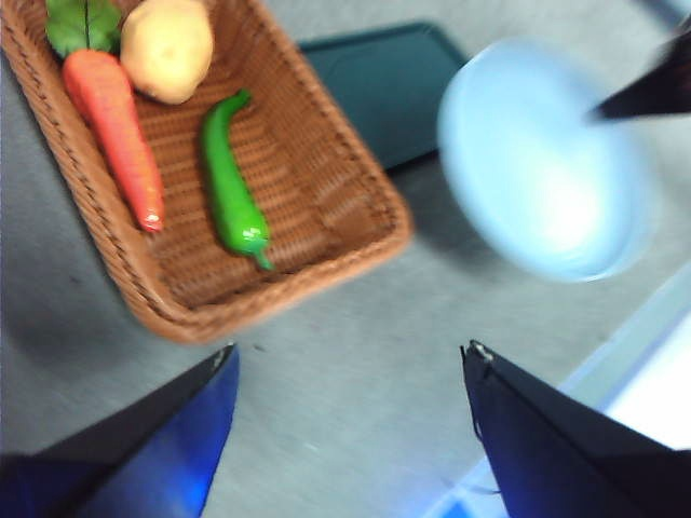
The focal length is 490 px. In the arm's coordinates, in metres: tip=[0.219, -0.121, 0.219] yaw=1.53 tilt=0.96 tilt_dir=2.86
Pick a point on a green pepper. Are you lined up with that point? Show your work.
Green pepper: pixel (231, 181)
Where the gripper would land if lowered straight down: (244, 489)
Error right in the image ≈ -0.037 m
Error up in the image ≈ 0.187 m
Image right, in the arm's axes = (cos(yaw), sin(yaw)) = (cos(1.53), sin(1.53)) = (0.041, 0.999)
Image up, in the arm's axes = (-sin(yaw), cos(yaw)) = (-0.999, 0.041)
Move = error right × image right + error up × image up = -0.037 × (0.041, 0.999) + 0.187 × (-0.999, 0.041) = (-0.188, -0.029) m
New position = tip + move = (0.219, -0.121) + (-0.188, -0.029) = (0.031, -0.150) m
Length of the move = √((-0.188)² + (-0.029)²) = 0.190 m
Lined up (within 0.02 m)? 0.190 ≥ 0.02, so no
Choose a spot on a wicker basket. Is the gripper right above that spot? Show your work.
Wicker basket: pixel (356, 183)
Where the gripper would land if lowered straight down: (244, 489)
Error right in the image ≈ 0.053 m
Error up in the image ≈ 0.203 m
Image right, in the arm's axes = (cos(yaw), sin(yaw)) = (cos(1.53), sin(1.53)) = (0.041, 0.999)
Image up, in the arm's axes = (-sin(yaw), cos(yaw)) = (-0.999, 0.041)
Move = error right × image right + error up × image up = 0.053 × (0.041, 0.999) + 0.203 × (-0.999, 0.041) = (-0.201, 0.061) m
New position = tip + move = (0.219, -0.121) + (-0.201, 0.061) = (0.018, -0.060) m
Length of the move = √((-0.201)² + 0.061²) = 0.210 m
Lined up (within 0.02 m)? 0.210 ≥ 0.02, so no
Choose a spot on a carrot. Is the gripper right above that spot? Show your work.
Carrot: pixel (112, 108)
Where the gripper would land if lowered straight down: (244, 489)
Error right in the image ≈ -0.119 m
Error up in the image ≈ 0.221 m
Image right, in the arm's axes = (cos(yaw), sin(yaw)) = (cos(1.53), sin(1.53)) = (0.041, 0.999)
Image up, in the arm's axes = (-sin(yaw), cos(yaw)) = (-0.999, 0.041)
Move = error right × image right + error up × image up = -0.119 × (0.041, 0.999) + 0.221 × (-0.999, 0.041) = (-0.226, -0.110) m
New position = tip + move = (0.219, -0.121) + (-0.226, -0.110) = (-0.007, -0.231) m
Length of the move = √((-0.226)² + (-0.110)²) = 0.251 m
Lined up (within 0.02 m)? 0.251 ≥ 0.02, so no
